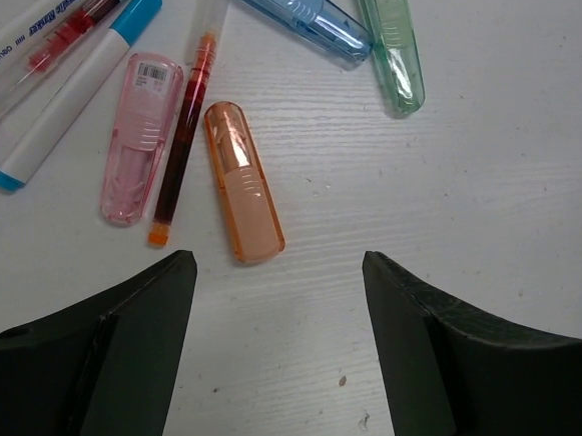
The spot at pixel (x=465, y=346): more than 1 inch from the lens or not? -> yes
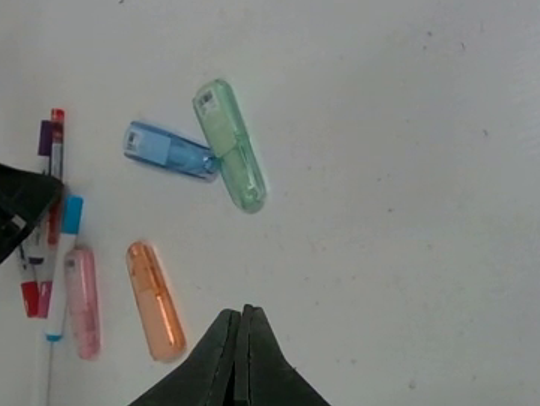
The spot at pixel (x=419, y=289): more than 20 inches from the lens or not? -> no
